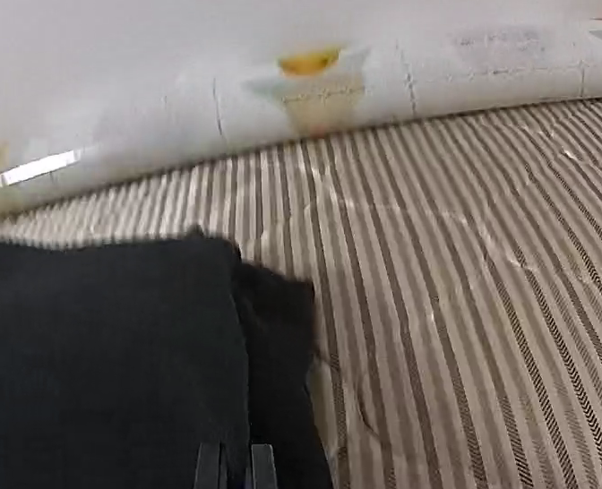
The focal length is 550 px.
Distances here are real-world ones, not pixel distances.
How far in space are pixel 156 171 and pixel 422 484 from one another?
27.6 centimetres

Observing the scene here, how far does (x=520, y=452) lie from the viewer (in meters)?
0.177

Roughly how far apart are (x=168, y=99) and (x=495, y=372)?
272 millimetres

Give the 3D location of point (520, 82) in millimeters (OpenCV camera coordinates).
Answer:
(145, -109, 335)

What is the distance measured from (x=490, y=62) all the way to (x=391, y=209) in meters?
0.130

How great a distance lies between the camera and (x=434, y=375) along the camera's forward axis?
210mm

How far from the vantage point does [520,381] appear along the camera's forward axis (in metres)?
0.199

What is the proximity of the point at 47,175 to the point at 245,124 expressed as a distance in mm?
145

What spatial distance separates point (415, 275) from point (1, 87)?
335 millimetres

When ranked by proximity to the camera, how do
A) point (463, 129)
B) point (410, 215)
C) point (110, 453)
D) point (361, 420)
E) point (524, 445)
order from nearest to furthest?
point (110, 453) → point (524, 445) → point (361, 420) → point (410, 215) → point (463, 129)

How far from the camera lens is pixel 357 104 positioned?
1.126 feet

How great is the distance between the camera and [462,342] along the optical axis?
220mm

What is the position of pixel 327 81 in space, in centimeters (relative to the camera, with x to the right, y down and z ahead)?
(1.8, -10.4, 34.2)

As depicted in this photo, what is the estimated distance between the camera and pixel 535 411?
18.8 centimetres

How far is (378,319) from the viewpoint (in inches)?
9.39

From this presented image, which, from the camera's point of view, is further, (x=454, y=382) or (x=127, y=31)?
(x=127, y=31)

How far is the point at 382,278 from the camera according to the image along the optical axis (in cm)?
25.8

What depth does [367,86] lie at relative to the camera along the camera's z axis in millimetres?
339

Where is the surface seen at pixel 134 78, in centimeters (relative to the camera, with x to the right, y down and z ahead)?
(-11.7, -12.4, 38.1)

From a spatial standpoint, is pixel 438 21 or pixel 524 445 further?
pixel 438 21

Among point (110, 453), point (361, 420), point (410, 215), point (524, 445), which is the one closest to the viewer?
point (110, 453)

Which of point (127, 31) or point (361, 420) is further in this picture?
point (127, 31)

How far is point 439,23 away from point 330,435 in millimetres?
300
